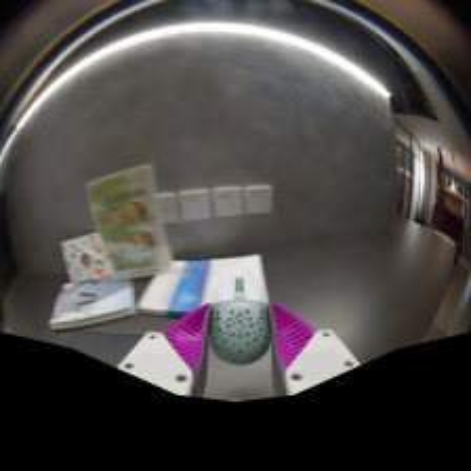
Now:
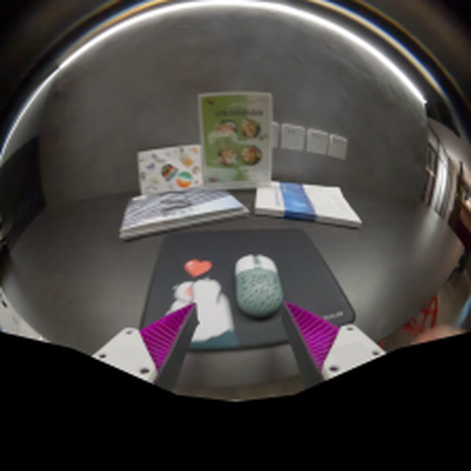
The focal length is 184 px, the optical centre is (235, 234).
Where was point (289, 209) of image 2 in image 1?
[170, 307]
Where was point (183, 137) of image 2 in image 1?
[92, 224]
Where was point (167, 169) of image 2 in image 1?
[84, 257]
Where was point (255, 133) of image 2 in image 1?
[141, 217]
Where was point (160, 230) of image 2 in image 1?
[72, 326]
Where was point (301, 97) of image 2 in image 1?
[200, 150]
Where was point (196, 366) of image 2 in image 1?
out of view
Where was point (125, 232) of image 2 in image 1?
[54, 324]
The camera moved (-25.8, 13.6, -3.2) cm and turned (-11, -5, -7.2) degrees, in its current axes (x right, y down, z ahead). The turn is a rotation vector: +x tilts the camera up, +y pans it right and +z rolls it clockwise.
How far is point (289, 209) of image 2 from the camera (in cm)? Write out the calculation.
In image 1: (170, 307)
Lens distortion: too large to triangulate
Depth by eye ≈ 44.0 cm
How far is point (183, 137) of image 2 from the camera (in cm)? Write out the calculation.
In image 1: (92, 224)
Lens distortion: too large to triangulate
Depth by eye ≈ 53.5 cm
